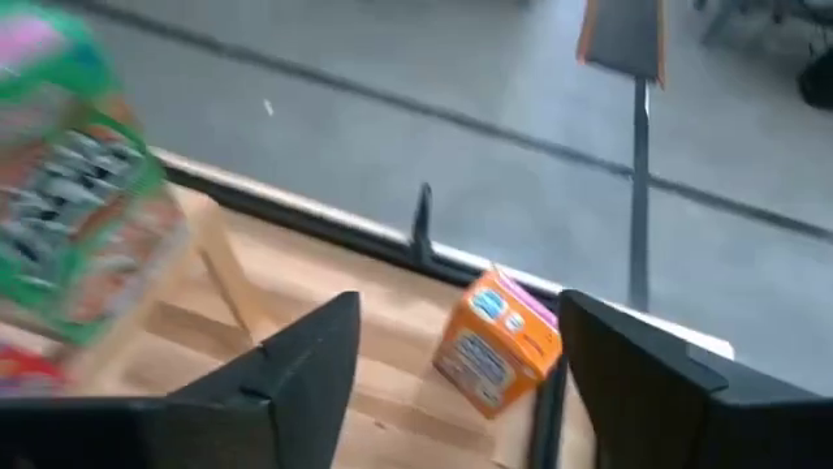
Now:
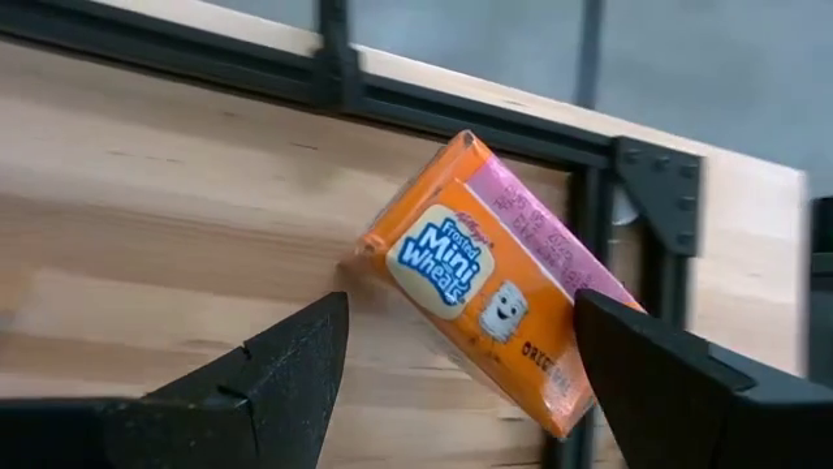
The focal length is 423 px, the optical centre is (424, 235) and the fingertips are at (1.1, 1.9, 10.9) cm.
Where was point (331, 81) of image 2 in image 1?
[416, 254]
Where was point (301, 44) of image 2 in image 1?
[404, 240]
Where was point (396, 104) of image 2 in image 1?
[447, 267]
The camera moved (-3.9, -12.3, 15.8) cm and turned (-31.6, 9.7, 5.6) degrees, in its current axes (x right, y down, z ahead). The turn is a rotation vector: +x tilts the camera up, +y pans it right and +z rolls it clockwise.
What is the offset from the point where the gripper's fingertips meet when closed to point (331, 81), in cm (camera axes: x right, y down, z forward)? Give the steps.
Same point in image 1: (416, 254)
Lens distortion: small
Without the rotation = (416, 254) rotated by (31.6, -9.7, -5.6) degrees = (324, 3)
Parallax in y = 3 − 81 = -78 px
Pixels from centre = 3 − 235 = -232 px
Depth = (focal length × move down − pixels from centre × move ahead) / parallax = (423 × (-12.3) − (-232) × 15.8) / (-78) = (-5202.9 − (-3665.6)) / (-78) = -1537.3 / (-78) = 19.7 cm
Right of the camera = (x − centre x) × depth / focal length = (331 − 424) × 19.7 / 423 = -4.3 cm
Down from the camera = (y − centre y) × depth / focal length = (81 − 235) × 19.7 / 423 = -7.2 cm
From the fingertips = (right, down, depth) − fingertips = (-4.3, -7.2, 19.7) − (1.1, 1.9, 10.9) = (-5.4, -9.1, 8.8) cm
Between the fingers? no
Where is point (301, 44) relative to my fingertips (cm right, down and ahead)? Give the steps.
Same point in image 1: (404, 240)
Lens distortion: small
Without the rotation = (404, 240) rotated by (31.6, -9.7, -5.6) degrees = (307, -15)
Parallax in y = -15 − 44 = -59 px
Pixels from centre = -15 − 235 = -250 px
Depth = (focal length × move down − pixels from centre × move ahead) / parallax = (423 × (-12.3) − (-250) × 15.8) / (-59) = (-5202.9 − (-3950)) / (-59) = -1252.9 / (-59) = 21.2 cm
Right of the camera = (x − centre x) × depth / focal length = (301 − 424) × 21.2 / 423 = -6.2 cm
Down from the camera = (y − centre y) × depth / focal length = (44 − 235) × 21.2 / 423 = -9.6 cm
From the fingertips = (right, down, depth) − fingertips = (-6.2, -9.6, 21.2) − (1.1, 1.9, 10.9) = (-7.3, -11.5, 10.3) cm
Between the fingers? no
